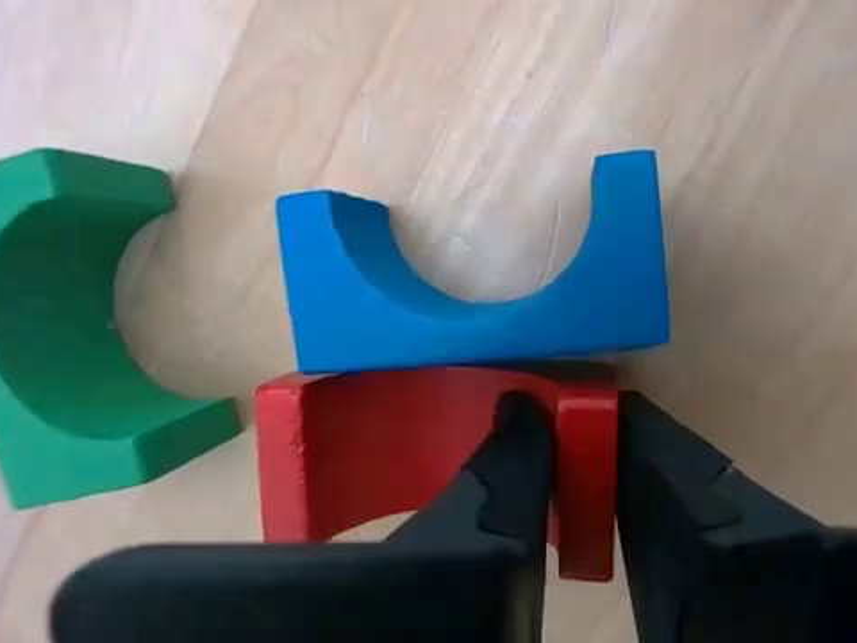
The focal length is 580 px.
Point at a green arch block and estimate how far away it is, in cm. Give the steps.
Position in the image: (41, 215)
Opposite edges: (28, 152), (126, 486)
Apparent size = √((126 - 28)² + (486 - 152)²) = 348 px
True size ≈ 5.9 cm
Depth = focal length × true size / apparent size = 580 × 5.9 / 348 = 9.8 cm
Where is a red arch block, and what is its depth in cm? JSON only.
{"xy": [370, 436], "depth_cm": 10.9}
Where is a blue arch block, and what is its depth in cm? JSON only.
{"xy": [374, 318], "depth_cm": 9.0}
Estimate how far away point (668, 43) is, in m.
0.109
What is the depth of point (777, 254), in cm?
11.2
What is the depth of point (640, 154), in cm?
8.4
